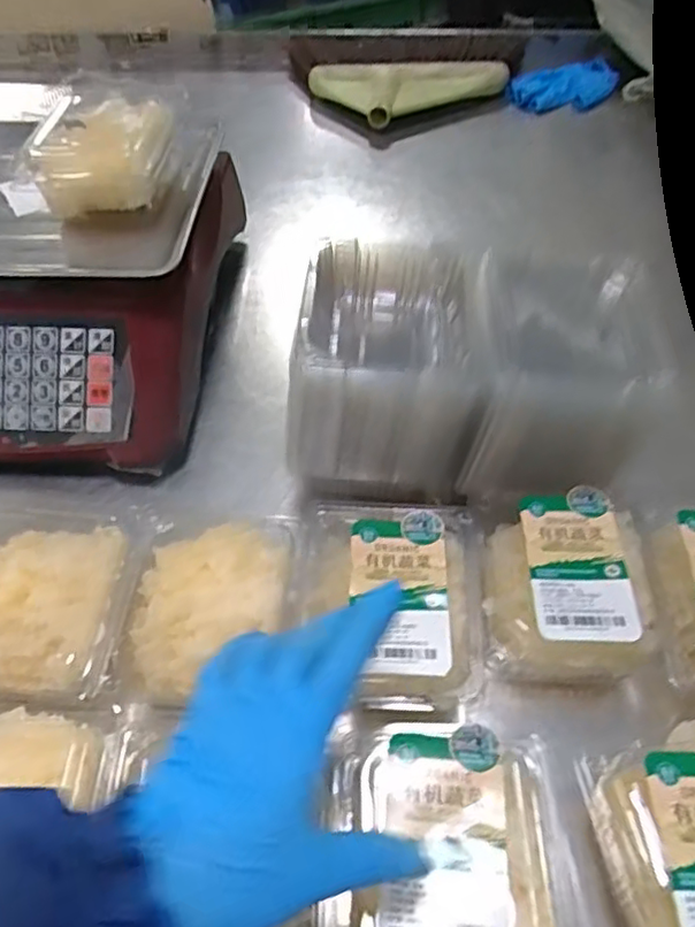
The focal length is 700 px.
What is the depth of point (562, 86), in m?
0.980
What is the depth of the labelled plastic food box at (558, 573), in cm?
45.2
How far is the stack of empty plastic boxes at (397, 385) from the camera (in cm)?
50.4
